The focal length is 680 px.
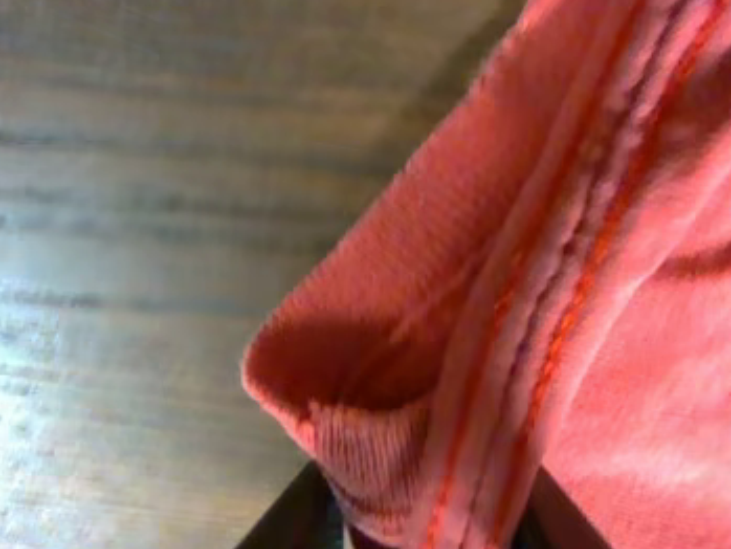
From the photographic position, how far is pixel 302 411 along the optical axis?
3.48 inches

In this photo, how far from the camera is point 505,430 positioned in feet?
0.27

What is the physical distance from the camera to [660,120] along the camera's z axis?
0.230 feet

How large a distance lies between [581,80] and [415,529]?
56mm

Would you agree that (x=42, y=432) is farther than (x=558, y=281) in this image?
Yes

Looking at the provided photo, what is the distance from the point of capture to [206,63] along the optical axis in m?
0.08

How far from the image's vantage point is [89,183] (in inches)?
3.29

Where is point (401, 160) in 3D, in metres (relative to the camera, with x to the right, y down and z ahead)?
(0.004, -0.013, 0.080)

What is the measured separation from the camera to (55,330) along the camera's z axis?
0.09 m

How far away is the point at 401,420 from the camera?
8.3 cm

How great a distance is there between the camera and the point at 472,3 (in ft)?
0.23

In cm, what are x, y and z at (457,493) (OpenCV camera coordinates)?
(1.1, 2.6, 8.2)

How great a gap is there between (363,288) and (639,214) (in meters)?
0.03

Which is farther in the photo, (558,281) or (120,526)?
(120,526)

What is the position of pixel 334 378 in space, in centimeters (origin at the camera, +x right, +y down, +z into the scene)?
(-0.4, 1.3, 8.7)

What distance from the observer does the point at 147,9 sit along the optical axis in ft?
0.24

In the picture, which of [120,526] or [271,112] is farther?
[120,526]

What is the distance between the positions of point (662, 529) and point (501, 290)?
4.9 cm

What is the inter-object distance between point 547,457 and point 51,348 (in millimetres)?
68

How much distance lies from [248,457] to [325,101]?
0.172 ft

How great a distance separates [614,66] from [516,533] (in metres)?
0.06
